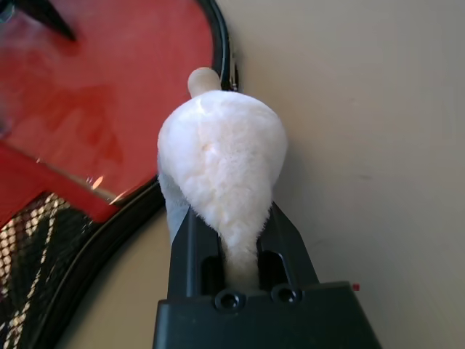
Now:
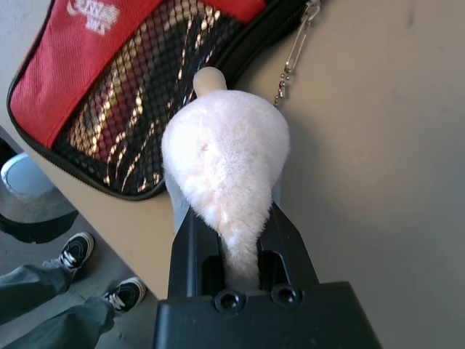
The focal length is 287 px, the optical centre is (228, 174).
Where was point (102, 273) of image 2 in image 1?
out of view
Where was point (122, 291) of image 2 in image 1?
out of view
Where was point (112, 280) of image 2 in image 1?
out of view
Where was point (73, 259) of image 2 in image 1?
out of view
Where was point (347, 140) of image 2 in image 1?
hidden
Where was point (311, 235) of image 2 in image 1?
out of view
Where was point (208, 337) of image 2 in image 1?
on the gripper
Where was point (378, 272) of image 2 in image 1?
out of view
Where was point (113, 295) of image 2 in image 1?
out of view
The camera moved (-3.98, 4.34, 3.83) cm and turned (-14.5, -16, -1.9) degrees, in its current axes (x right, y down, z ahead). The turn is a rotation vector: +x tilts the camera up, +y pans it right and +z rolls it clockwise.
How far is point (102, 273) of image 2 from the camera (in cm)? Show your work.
Match in image 1: out of view, so can't triangulate
Depth by eye ≈ 120.6 cm
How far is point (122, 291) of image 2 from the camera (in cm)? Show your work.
Match in image 1: out of view, so can't triangulate
Depth by eye ≈ 111.5 cm
